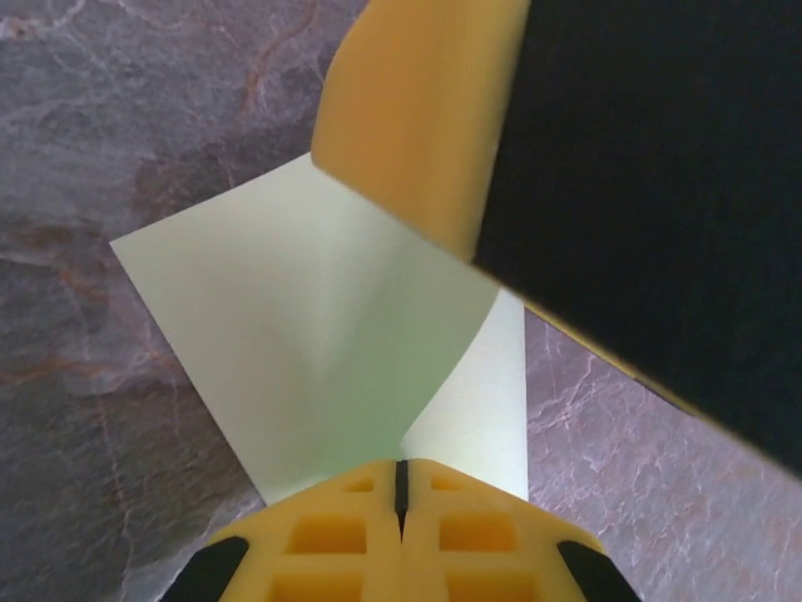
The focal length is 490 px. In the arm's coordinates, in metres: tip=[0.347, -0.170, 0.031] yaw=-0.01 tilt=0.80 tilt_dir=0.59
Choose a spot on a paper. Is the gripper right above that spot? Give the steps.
Paper: at (313, 320)
Spot straight below the gripper: (354, 462)
Error right in the picture ≈ -0.007 m
Error up in the picture ≈ 0.031 m
Picture right, in the arm's axes = (cos(yaw), sin(yaw)) = (cos(-0.01), sin(-0.01)) = (1.000, -0.010)
Picture up, in the arm's axes = (-sin(yaw), cos(yaw)) = (0.010, 1.000)
Move = error right × picture right + error up × picture up = -0.007 × (1.000, -0.010) + 0.031 × (0.010, 1.000) = (-0.007, 0.031) m
Target = tip + move = (0.347, -0.170) + (-0.007, 0.031) = (0.340, -0.139) m
Length of the move = √((-0.007)² + 0.031²) = 0.032 m
Lined up (within 0.02 m)? 0.032 ≥ 0.02, so no
